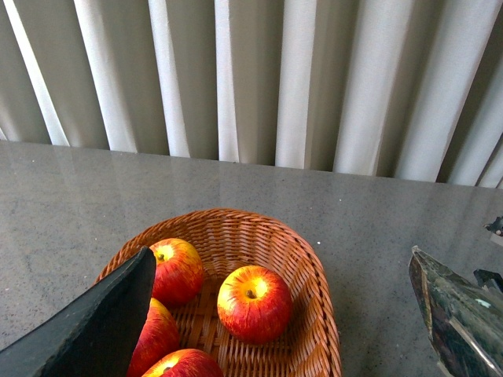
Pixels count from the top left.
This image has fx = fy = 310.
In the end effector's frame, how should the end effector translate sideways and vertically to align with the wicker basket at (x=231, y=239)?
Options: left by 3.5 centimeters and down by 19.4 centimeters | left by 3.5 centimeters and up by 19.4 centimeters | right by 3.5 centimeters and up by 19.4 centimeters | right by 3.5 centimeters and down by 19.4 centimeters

left by 3.5 centimeters and down by 19.4 centimeters

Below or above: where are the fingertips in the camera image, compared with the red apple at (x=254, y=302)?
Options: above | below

above

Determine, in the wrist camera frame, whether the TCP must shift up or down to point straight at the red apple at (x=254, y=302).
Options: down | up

down

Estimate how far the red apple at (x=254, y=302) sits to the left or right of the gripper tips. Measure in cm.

Left by 0.6 centimeters

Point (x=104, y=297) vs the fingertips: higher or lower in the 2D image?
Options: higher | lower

lower

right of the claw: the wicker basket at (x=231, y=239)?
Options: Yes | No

No

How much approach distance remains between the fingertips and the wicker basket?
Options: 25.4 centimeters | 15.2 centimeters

25.4 centimeters

